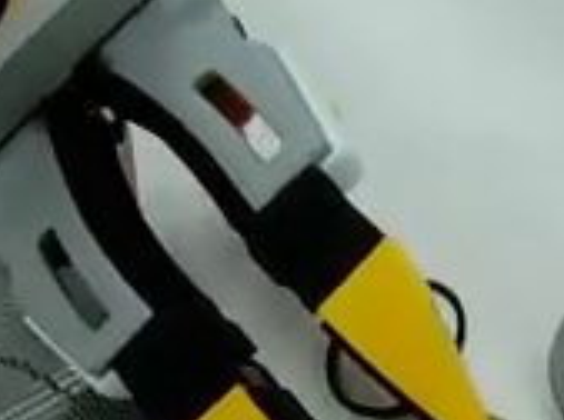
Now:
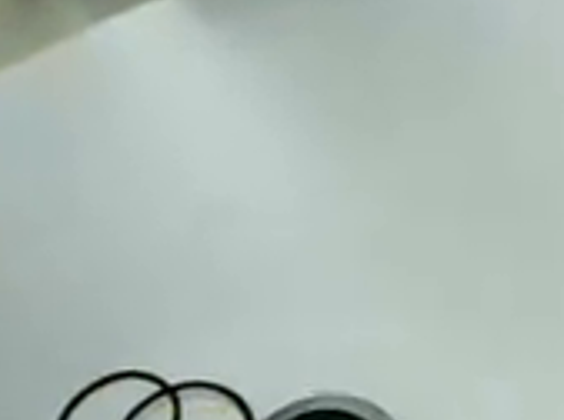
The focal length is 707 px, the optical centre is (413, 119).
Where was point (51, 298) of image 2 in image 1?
hidden
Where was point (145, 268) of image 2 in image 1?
[389, 170]
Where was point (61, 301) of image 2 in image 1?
hidden
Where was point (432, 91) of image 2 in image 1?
out of view
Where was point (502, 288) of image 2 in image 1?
out of view
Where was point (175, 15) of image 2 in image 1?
out of view
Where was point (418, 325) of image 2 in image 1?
out of view
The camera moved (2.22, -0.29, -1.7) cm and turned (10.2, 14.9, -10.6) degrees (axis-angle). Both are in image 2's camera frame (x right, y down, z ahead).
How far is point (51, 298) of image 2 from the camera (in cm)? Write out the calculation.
Same point in image 1: hidden, so can't triangulate
Estimated depth ≈ 23.7 cm
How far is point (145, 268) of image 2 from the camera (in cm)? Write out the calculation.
Same point in image 1: (389, 170)
Lens distortion: too large to triangulate
Estimated depth ≈ 24.6 cm
